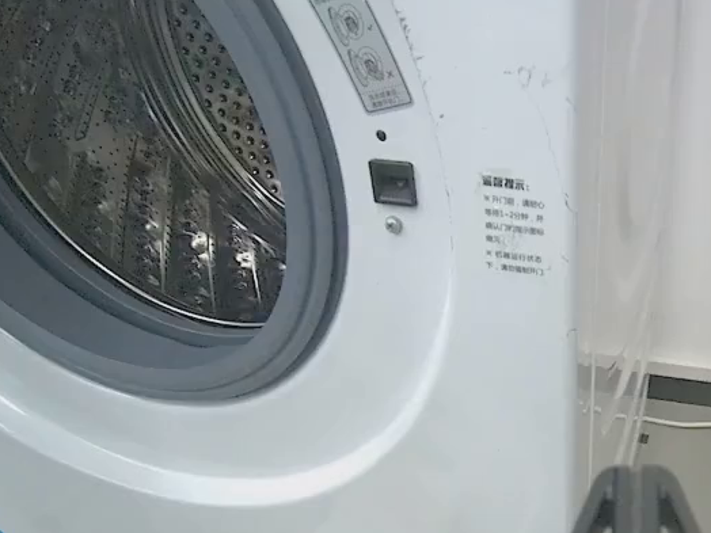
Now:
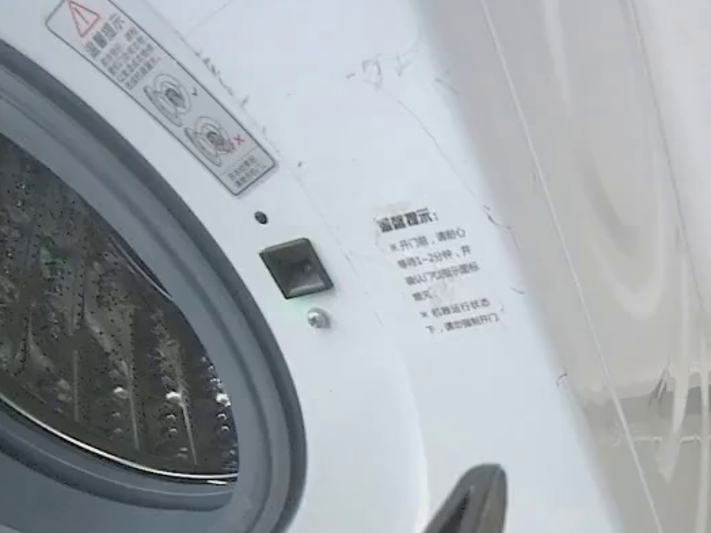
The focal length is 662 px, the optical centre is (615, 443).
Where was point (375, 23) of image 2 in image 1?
[539, 48]
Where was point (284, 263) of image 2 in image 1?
[383, 175]
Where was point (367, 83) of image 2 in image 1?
[516, 83]
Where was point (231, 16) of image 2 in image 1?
[435, 0]
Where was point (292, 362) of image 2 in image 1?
[352, 250]
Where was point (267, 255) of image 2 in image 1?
[374, 164]
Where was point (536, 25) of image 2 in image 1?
[625, 59]
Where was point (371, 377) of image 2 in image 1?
[417, 282]
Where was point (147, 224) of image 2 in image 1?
[283, 106]
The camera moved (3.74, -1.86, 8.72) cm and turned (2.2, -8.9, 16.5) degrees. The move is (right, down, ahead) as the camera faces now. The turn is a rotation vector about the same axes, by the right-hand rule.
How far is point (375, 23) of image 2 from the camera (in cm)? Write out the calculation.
Match in image 1: (539, 48)
Lens distortion: small
With the camera's turn undone = (539, 48) rotated by (-2.2, 8.9, -16.5) degrees = (540, 110)
Disparity in x = 540 − 375 = 165 px
Pixels from centre = 540 − 615 = -75 px
Depth = (focal length × move right − pixels from centre × move ahead) ÷ disparity = (662 × 3.74 − (-75) × 8.72) ÷ 165 = (2475.88 − (-654)) ÷ 165 = 3129.88 ÷ 165 = 19.0 cm
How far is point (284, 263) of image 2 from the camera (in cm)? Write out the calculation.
Match in image 1: (383, 175)
Lens distortion: small
With the camera's turn undone = (383, 175) rotated by (-2.2, 8.9, -16.5) degrees = (436, 273)
Disparity in x = 436 − 284 = 152 px
Pixels from centre = 436 − 615 = -179 px
Depth = (focal length × move right − pixels from centre × move ahead) ÷ disparity = (662 × 3.74 − (-179) × 8.72) ÷ 152 = (2475.88 − (-1560.88)) ÷ 152 = 4036.76 ÷ 152 = 26.6 cm
